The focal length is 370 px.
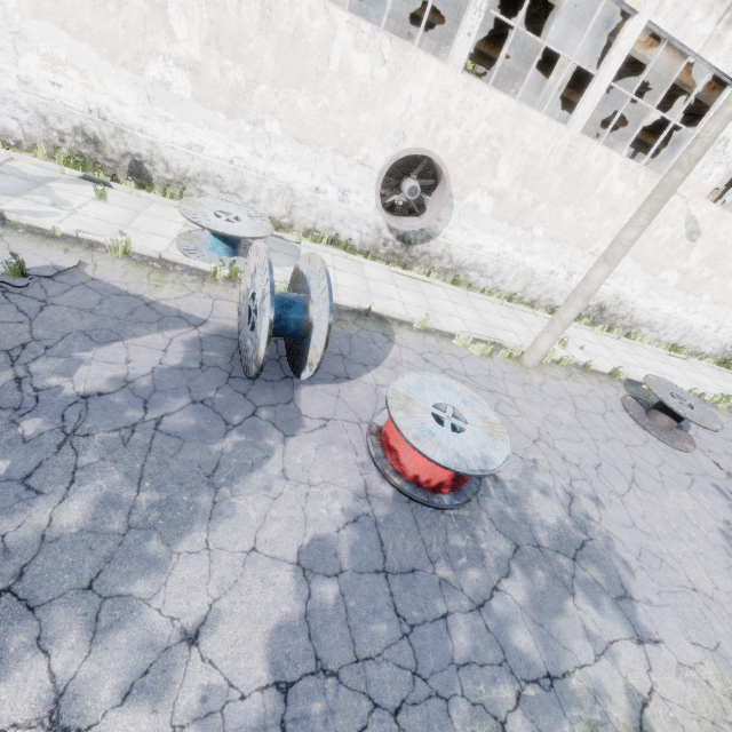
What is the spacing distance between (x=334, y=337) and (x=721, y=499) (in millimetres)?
9559

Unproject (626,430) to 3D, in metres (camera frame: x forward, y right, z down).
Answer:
(9.33, 6.63, 1.65)

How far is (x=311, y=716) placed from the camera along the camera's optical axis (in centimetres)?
317

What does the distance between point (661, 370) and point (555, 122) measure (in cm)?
1012

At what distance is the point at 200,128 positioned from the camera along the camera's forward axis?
9547mm

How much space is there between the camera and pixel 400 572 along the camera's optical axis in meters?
4.43

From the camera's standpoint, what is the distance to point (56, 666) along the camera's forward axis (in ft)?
9.43

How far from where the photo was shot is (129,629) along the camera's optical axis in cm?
319

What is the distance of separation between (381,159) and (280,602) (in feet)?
35.6

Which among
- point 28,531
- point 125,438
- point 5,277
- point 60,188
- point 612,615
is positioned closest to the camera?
point 28,531

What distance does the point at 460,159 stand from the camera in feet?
35.4

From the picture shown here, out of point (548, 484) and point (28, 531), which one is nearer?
point (28, 531)

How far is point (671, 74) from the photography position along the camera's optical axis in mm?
12617

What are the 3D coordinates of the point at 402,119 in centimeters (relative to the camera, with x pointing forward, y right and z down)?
(998, 98, -672)

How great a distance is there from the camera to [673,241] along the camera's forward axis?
13.5 m

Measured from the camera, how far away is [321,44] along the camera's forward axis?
28.9 ft

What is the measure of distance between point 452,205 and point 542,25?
10.6 meters

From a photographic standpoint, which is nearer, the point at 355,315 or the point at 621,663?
the point at 621,663

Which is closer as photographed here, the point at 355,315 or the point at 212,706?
the point at 212,706

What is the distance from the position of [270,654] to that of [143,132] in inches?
459

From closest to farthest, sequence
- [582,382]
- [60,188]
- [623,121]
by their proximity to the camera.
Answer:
[60,188]
[582,382]
[623,121]

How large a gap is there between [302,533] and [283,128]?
32.9 feet

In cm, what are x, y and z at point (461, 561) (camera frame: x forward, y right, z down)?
(484, 126, 258)
